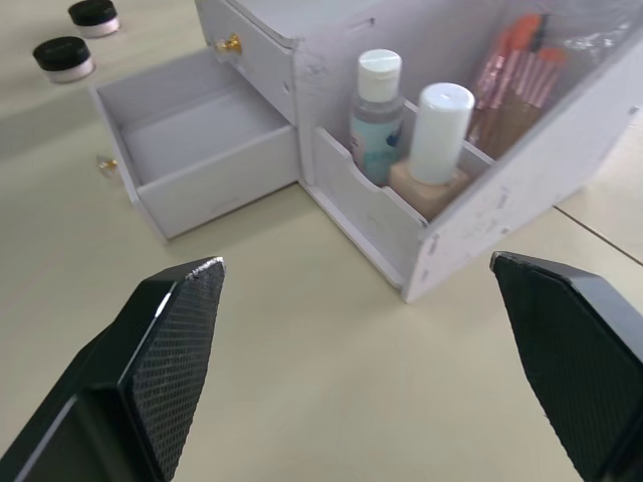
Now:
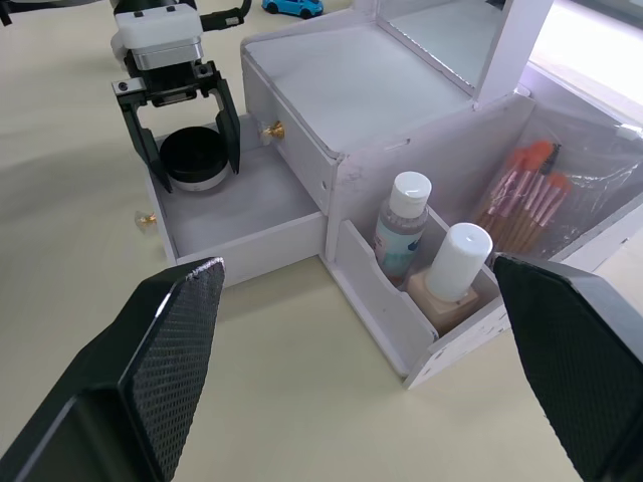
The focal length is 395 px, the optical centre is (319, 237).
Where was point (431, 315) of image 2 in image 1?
[418, 204]
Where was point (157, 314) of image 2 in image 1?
on the gripper
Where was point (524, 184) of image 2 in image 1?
[513, 66]
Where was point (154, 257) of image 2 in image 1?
[121, 207]
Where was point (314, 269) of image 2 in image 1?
[295, 197]
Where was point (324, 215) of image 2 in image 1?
[292, 126]
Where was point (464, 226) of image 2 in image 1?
[439, 86]
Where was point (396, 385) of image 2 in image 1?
[393, 299]
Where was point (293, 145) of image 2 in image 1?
[250, 54]
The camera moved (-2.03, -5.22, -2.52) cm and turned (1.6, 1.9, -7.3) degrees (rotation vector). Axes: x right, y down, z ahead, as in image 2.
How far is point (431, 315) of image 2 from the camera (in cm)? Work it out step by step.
Same point in image 1: (418, 204)
Lens distortion: small
Corrected for the turn = (418, 204) rotated by (-1.6, -1.9, 7.3) degrees = (407, 227)
Parallax in y = 227 - 315 = -88 px
Pixels from centre = 227 - 237 = -10 px
Depth = (focal length · move down - pixels from centre · move ahead) / parallax = (395 · (-5.22) - (-10) · (-2.52)) / (-88) = (-2061.9 - 25.2) / (-88) = -2087.1 / (-88) = 23.7 cm
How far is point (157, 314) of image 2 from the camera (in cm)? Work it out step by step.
Same point in image 1: it moves with the camera, so can't triangulate
Estimated depth ≈ 6.5 cm
